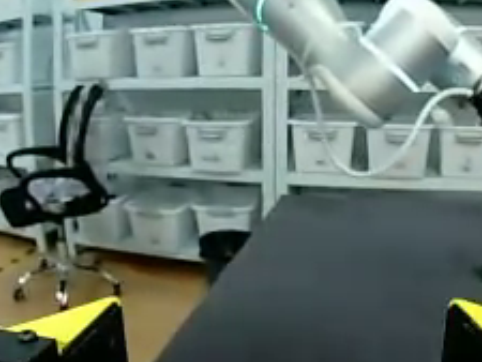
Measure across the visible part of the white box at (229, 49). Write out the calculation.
Real size ≈ 27.7 cm
Edge pixels: (197, 52), (257, 47)
Size in pixels = sqrt((257 - 197)^2 + (52 - 47)^2) = 60 px
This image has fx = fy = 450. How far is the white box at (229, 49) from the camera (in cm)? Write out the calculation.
Distance = focal length * real size / size in pixels = 450 * 27.7 / 60 = 207.8 cm
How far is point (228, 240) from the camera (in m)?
1.960
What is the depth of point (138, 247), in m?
2.165
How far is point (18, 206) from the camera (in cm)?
161.1
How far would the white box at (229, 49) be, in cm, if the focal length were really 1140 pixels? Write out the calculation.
Distance = focal length * real size / size in pixels = 1140 * 27.7 / 60 = 526.3 cm
